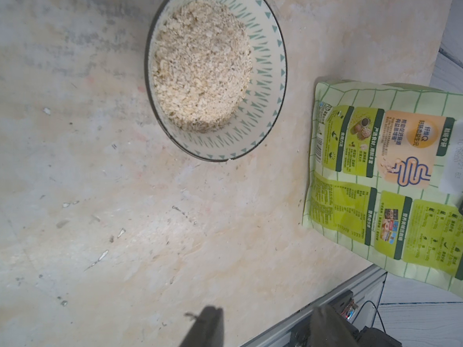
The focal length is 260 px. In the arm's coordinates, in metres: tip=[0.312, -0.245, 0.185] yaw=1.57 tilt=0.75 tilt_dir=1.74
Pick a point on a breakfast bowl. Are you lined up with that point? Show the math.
Breakfast bowl: pixel (265, 86)
Going straight down, the gripper lands at: (118, 174)
Offset right in the image ≈ 0.114 m
Offset up in the image ≈ 0.061 m
Image right, in the arm's axes = (cos(yaw), sin(yaw)) = (cos(1.57), sin(1.57)) = (0.001, 1.000)
Image up, in the arm's axes = (-sin(yaw), cos(yaw)) = (-1.000, 0.001)
Move = offset right · image right + offset up · image up = 0.114 · (0.001, 1.000) + 0.061 · (-1.000, 0.001) = (-0.061, 0.114) m
Goal = tip + move = (0.312, -0.245) + (-0.061, 0.114) = (0.251, -0.131) m
Distance to move = √((-0.061)² + 0.114²) = 0.129 m
Lined up (within 0.02 m)? 0.129 ≥ 0.02, so no
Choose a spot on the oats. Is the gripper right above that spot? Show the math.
Oats: pixel (200, 66)
Going straight down, the gripper lands at: (118, 174)
Offset right in the image ≈ 0.052 m
Offset up in the image ≈ 0.077 m
Image right, in the arm's axes = (cos(yaw), sin(yaw)) = (cos(1.57), sin(1.57)) = (0.001, 1.000)
Image up, in the arm's axes = (-sin(yaw), cos(yaw)) = (-1.000, 0.001)
Move = offset right · image right + offset up · image up = 0.052 · (0.001, 1.000) + 0.077 · (-1.000, 0.001) = (-0.077, 0.052) m
Goal = tip + move = (0.312, -0.245) + (-0.077, 0.052) = (0.235, -0.193) m
Distance to move = √((-0.077)² + 0.052²) = 0.093 m
Lined up (within 0.02 m)? 0.093 ≥ 0.02, so no
